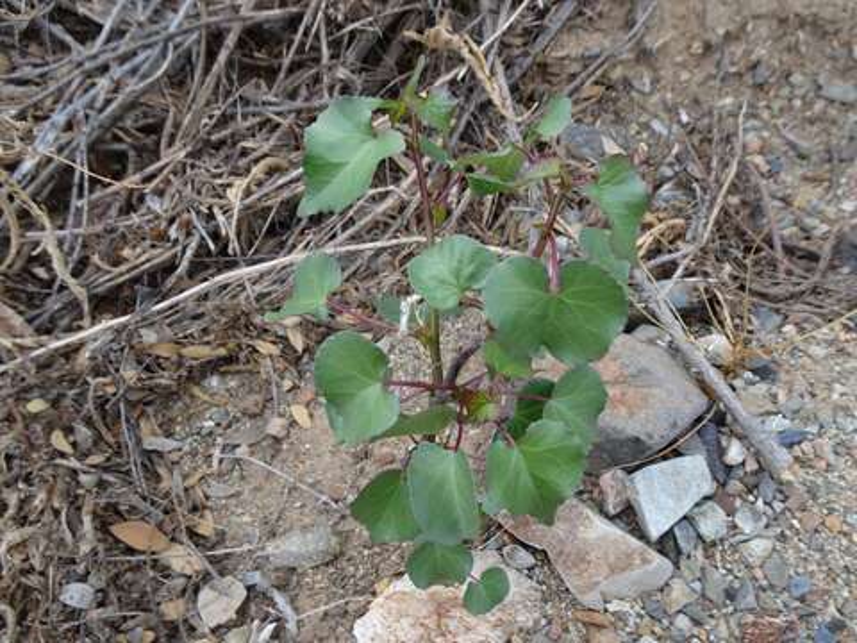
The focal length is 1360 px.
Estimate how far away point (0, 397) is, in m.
0.759
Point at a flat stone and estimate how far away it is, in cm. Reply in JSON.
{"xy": [593, 554], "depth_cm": 67.7}
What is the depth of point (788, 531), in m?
0.694
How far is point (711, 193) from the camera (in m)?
0.864
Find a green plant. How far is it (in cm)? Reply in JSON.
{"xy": [509, 343], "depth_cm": 51.8}
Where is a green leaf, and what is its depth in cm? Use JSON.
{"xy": [557, 311], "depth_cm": 52.2}
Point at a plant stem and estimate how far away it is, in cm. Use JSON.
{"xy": [431, 240], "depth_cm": 59.4}
